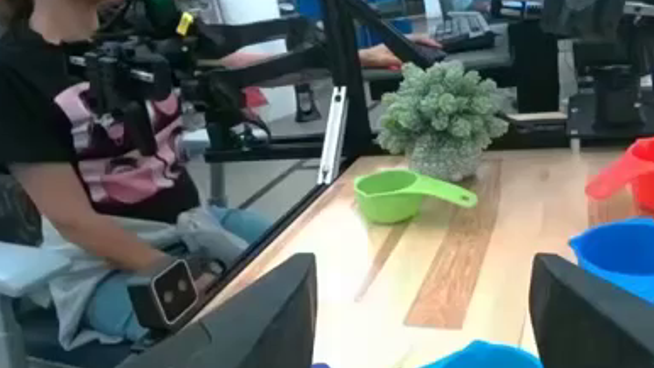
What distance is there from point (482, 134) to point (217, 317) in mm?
588

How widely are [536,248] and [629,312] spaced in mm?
418

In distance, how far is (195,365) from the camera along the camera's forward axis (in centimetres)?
6.5

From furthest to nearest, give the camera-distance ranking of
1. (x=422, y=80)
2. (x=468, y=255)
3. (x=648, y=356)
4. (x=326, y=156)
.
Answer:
(x=326, y=156) > (x=422, y=80) > (x=468, y=255) > (x=648, y=356)

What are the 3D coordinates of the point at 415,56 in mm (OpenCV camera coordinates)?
(143, -202, 867)

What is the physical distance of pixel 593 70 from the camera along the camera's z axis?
2.173ft

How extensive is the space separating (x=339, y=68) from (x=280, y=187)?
204 mm

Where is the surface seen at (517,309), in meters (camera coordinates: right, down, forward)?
(0.140, 0.091, 0.392)

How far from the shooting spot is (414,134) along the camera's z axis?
640 millimetres

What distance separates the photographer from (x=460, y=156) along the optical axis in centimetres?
62.8

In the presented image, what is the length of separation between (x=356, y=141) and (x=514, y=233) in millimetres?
395

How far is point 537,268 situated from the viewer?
0.101 metres

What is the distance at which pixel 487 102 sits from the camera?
622mm

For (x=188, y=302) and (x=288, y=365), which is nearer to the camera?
(x=288, y=365)

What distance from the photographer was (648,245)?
0.371 meters

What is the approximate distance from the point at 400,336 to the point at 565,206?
249mm

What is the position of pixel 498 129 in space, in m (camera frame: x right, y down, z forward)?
(0.204, -0.064, 0.637)

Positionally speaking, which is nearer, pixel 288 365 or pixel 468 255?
pixel 288 365

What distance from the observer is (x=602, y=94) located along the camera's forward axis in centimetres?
66.5

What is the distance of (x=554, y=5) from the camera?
1.602 ft

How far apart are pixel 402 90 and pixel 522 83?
0.732m

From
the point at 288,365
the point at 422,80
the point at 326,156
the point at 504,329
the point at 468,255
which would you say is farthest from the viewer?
the point at 326,156

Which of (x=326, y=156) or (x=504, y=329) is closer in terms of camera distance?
(x=504, y=329)
